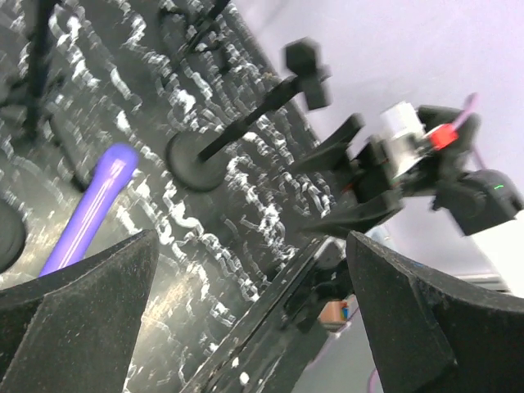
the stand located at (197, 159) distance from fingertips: 392 mm.
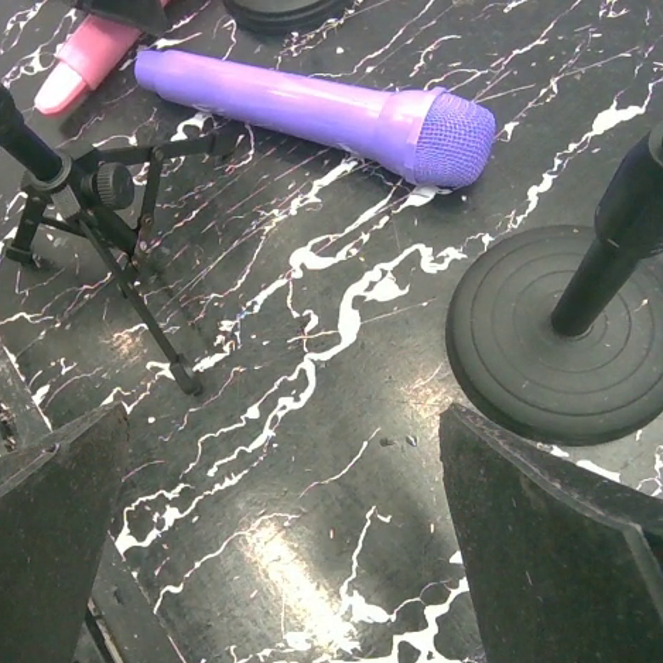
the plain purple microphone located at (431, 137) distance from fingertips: 190 mm.
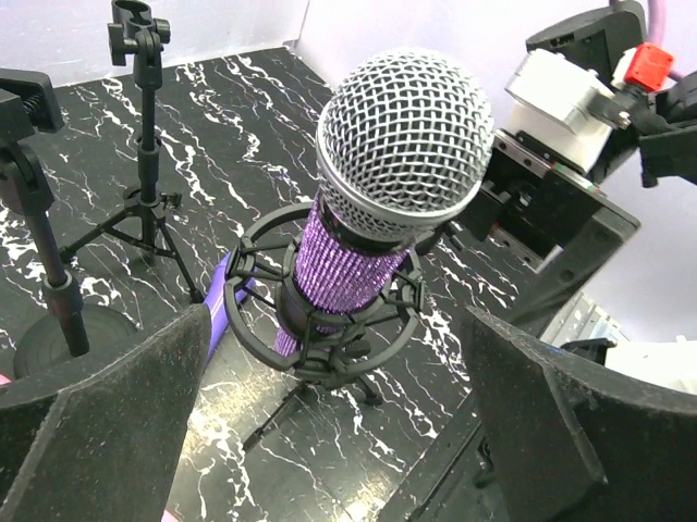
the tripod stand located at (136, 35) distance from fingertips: 285 mm.
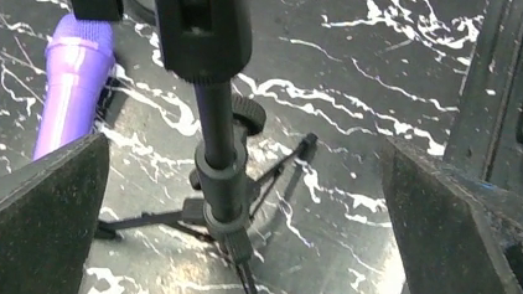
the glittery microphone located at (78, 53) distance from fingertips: 227 mm.
